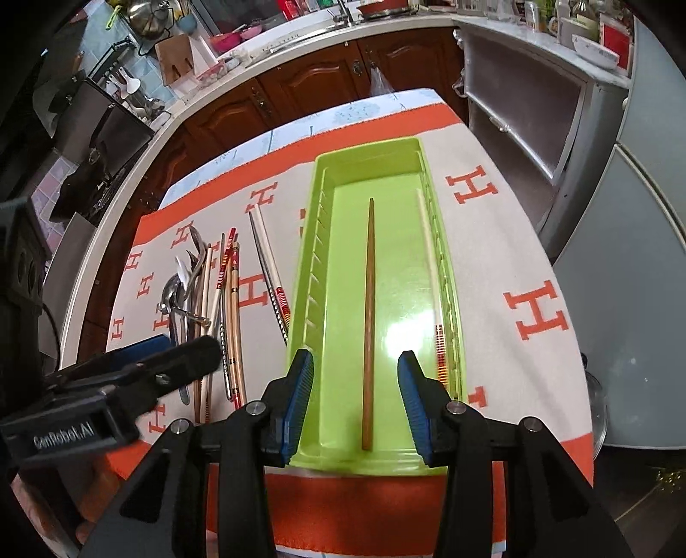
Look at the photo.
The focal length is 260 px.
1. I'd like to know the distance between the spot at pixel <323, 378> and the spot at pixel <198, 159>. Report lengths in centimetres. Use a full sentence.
From the spot at pixel <323, 378> to the spot at pixel <198, 159> it is 105.4 centimetres.
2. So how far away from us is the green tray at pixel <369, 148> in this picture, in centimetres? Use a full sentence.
The range from the camera to the green tray at pixel <369, 148> is 25.7 centimetres.
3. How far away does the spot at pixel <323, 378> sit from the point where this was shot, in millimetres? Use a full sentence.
The spot at pixel <323, 378> appears at a camera distance of 208 millimetres.
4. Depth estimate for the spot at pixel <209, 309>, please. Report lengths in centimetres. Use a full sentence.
The distance between the lens and the spot at pixel <209, 309> is 28.3 centimetres.
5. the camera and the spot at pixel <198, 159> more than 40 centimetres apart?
Yes
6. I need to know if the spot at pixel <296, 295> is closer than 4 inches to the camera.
No
